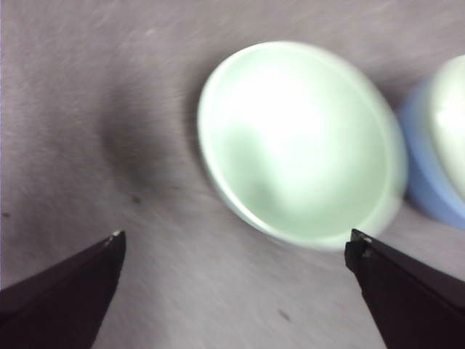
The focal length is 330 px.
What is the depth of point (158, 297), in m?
0.210
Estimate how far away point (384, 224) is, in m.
0.278
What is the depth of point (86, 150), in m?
0.225
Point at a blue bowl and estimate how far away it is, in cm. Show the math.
Position in the image: (430, 189)
Endpoints: (407, 98), (442, 221)
Span in the image = sqrt((442 - 407)**2 + (221 - 98)**2) = 128 px
Real span ~ 10.5 cm
Distance from the camera = focal length * real span / span in the image = 330 * 10.5 / 128 = 27.1 cm
